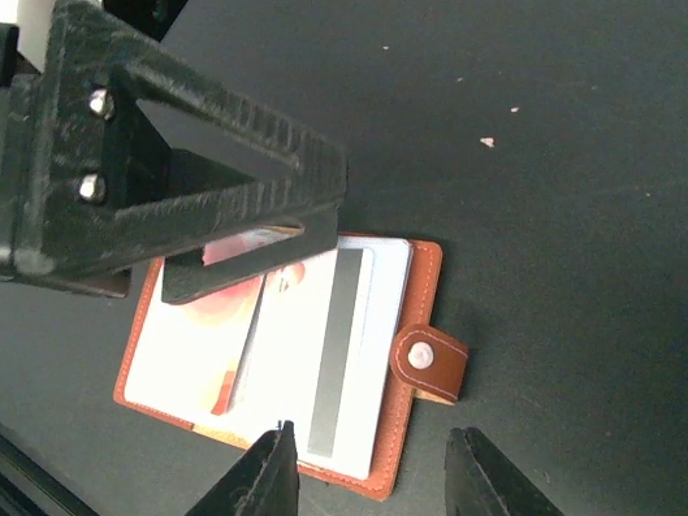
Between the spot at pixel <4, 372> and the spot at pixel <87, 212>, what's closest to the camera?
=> the spot at pixel <87, 212>
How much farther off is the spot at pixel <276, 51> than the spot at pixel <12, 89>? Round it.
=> 7 inches
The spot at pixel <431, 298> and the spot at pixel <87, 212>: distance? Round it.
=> 5 inches
